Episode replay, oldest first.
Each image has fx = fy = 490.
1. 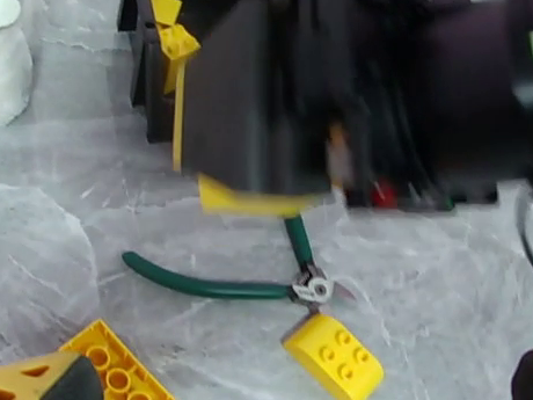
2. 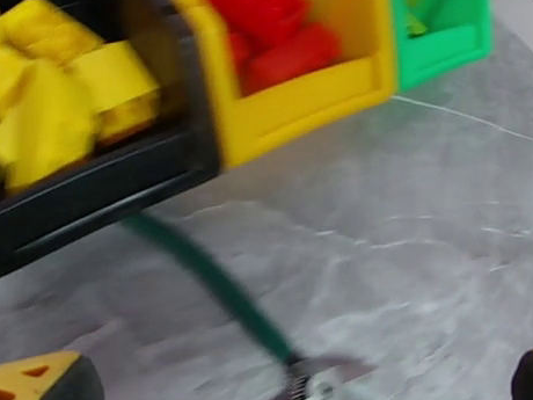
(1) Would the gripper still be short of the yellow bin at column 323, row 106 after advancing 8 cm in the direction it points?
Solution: Yes.
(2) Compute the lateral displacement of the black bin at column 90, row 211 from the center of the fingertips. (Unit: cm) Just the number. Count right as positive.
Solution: -9.2
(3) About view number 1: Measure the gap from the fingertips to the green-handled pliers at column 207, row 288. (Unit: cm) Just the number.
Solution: 20.5
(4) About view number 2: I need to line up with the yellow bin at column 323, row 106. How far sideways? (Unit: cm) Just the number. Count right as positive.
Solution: 0.6
